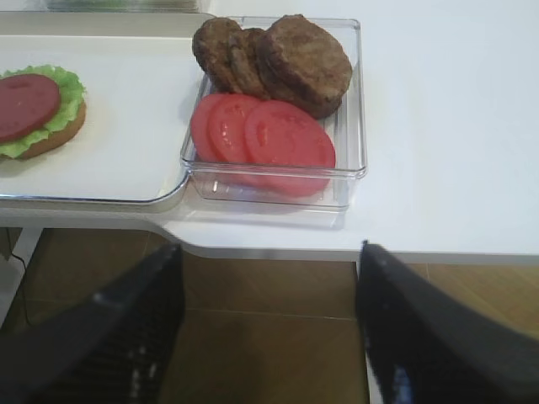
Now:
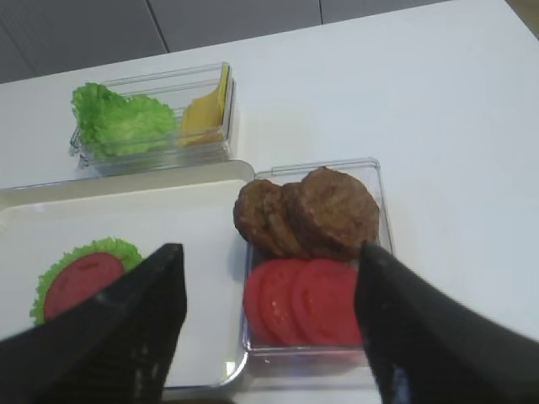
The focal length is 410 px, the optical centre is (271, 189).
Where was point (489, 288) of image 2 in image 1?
[452, 155]
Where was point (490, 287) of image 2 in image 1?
[453, 155]
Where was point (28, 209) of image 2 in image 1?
out of view
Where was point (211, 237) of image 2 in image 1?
[166, 85]
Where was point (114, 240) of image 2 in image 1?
[54, 68]
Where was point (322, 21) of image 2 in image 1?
out of view
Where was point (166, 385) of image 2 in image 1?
[92, 208]
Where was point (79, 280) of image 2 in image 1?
[6, 96]
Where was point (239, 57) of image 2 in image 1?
out of view
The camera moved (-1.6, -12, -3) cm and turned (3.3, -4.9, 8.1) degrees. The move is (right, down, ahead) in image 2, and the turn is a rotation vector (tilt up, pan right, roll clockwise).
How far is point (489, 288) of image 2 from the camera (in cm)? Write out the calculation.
Match in image 1: (452, 155)
Lens distortion: small
With the camera's turn undone = (452, 155) rotated by (-3.3, 4.9, -8.1) degrees = (489, 149)
Disparity in y = 149 - 288 = -139 px
Pixels from centre = 149 - 189 = -40 px
Depth = (focal length * move down - pixels from centre * move ahead) / disparity = (410 * (-12) - (-40) * (-3)) / (-139) = (-4920 - 120) / (-139) = -5040 / (-139) = 36.3 cm
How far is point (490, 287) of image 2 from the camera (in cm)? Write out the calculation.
Match in image 1: (453, 155)
Lens distortion: small
With the camera's turn undone = (453, 155) rotated by (-3.3, 4.9, -8.1) degrees = (490, 149)
Disparity in y = 149 - 287 = -138 px
Pixels from centre = 149 - 189 = -40 px
Depth = (focal length * move down - pixels from centre * move ahead) / disparity = (410 * (-12) - (-40) * (-3)) / (-138) = (-4920 - 120) / (-138) = -5040 / (-138) = 36.5 cm
